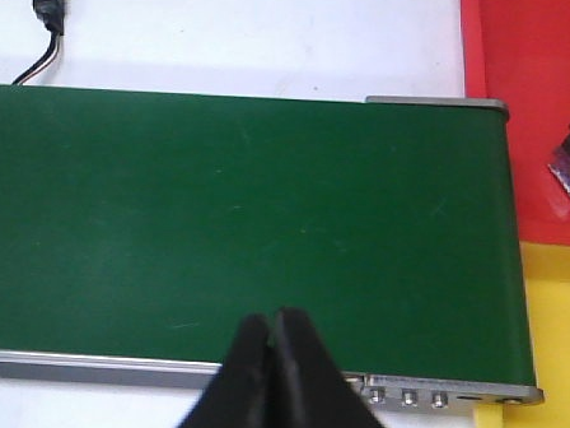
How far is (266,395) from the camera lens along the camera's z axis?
87mm

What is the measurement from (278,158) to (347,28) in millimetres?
173

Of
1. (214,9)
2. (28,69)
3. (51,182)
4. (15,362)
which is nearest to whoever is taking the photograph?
(15,362)

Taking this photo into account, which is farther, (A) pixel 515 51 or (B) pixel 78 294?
(A) pixel 515 51

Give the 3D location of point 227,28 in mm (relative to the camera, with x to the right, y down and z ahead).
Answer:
(-43, -138, 461)

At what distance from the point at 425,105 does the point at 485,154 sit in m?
0.042

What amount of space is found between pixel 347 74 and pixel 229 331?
0.733 feet

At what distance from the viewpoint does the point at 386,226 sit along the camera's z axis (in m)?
0.320

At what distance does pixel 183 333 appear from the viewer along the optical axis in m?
0.297

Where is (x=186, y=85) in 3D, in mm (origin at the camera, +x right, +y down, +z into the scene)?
(-69, -90, 437)

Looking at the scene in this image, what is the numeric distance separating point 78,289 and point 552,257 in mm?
259

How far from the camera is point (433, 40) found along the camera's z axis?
0.457 meters

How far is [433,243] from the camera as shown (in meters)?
0.316

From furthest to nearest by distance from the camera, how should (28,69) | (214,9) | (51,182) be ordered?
(214,9) > (28,69) > (51,182)

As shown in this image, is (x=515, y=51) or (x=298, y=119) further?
(x=515, y=51)

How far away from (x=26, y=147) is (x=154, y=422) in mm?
165

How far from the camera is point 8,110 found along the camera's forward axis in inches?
13.66

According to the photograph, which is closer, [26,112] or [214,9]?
[26,112]

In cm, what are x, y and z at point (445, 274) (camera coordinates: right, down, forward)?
(7.8, 2.9, 31.0)

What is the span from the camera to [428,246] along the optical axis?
1.036ft

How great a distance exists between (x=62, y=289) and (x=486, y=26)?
34.8cm

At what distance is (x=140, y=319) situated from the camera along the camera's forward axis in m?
0.300

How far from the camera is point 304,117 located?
1.134 feet
